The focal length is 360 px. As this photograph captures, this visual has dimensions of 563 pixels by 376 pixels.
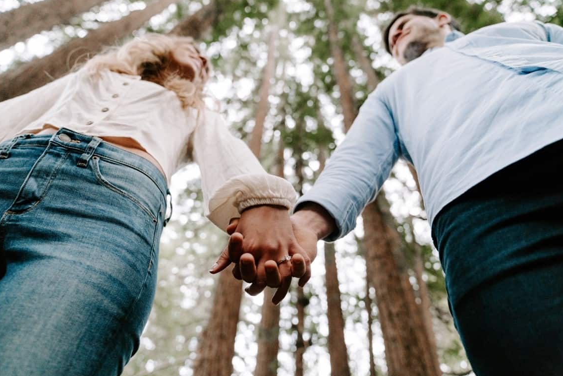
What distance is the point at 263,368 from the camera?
5.74 m

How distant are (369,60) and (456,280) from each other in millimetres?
8503

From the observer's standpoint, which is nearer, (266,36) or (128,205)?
(128,205)

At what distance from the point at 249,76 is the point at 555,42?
932cm

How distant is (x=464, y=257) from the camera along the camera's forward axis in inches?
41.8

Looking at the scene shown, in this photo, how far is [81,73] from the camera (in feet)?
5.64

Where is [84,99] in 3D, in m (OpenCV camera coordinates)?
(-0.87, -0.39, 1.57)

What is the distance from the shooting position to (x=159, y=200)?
1.33 metres

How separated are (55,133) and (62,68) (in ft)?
9.62

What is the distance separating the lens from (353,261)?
32.4 feet

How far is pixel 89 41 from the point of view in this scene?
4.33m

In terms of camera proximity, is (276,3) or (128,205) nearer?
(128,205)

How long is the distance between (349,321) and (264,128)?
5367 millimetres

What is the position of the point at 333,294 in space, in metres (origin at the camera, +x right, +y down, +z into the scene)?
(0.98, 2.00, 6.71)

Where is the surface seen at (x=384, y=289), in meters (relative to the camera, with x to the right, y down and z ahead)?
(1.25, 1.23, 4.34)

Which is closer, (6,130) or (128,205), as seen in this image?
(128,205)

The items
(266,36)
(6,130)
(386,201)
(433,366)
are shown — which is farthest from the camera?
(266,36)

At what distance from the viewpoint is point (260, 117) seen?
8.07 metres

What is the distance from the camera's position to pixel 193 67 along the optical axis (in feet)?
7.15

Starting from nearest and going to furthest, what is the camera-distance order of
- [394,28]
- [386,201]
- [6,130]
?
[6,130] < [394,28] < [386,201]

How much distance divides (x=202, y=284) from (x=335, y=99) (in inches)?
280

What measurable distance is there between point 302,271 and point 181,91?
120 centimetres

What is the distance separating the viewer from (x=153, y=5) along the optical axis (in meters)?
6.07
